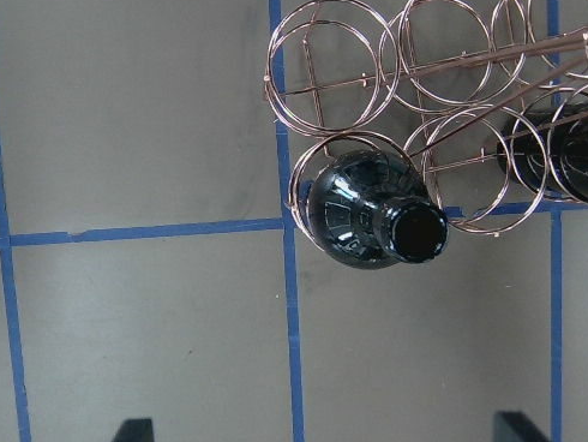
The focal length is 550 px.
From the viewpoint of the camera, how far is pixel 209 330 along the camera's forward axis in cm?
49.3

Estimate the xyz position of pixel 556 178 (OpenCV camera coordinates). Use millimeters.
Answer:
(179, -29, 381)

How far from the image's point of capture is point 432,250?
23.2cm

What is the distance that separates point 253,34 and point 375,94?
0.119 meters

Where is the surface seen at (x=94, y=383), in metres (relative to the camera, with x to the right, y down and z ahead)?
(-0.178, 0.145, 0.492)

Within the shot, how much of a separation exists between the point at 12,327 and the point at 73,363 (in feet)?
0.202

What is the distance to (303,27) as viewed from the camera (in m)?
0.437

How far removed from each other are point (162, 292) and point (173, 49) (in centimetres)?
20.9

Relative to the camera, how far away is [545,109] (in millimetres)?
423

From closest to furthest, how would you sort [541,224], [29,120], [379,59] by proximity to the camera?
[379,59], [29,120], [541,224]

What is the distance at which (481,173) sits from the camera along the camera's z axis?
49.0 cm

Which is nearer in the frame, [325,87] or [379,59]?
[379,59]

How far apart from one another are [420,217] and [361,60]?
279mm

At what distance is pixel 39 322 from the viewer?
483mm

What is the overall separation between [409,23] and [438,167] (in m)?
0.125

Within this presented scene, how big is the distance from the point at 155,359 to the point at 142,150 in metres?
0.185

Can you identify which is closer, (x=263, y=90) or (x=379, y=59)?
(x=379, y=59)

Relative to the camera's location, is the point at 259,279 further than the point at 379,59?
Yes

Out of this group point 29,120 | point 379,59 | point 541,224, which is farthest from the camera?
point 541,224

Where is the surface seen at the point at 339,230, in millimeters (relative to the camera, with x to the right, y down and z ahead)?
(25, 5, 314)

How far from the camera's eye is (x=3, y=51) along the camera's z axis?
0.457 meters

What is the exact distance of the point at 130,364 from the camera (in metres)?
0.492

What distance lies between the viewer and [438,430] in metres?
0.514
